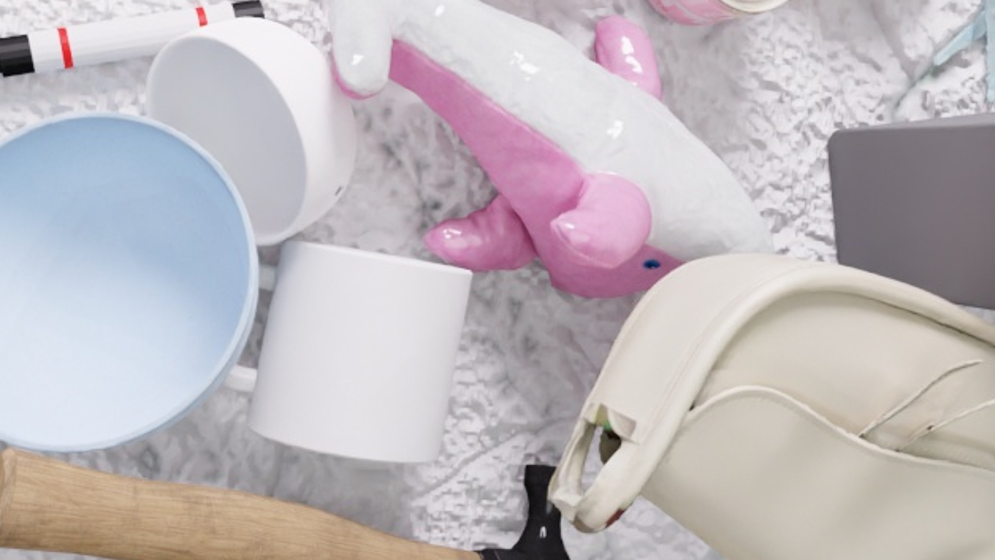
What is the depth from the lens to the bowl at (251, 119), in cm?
67.3
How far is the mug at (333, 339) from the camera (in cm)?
68.8
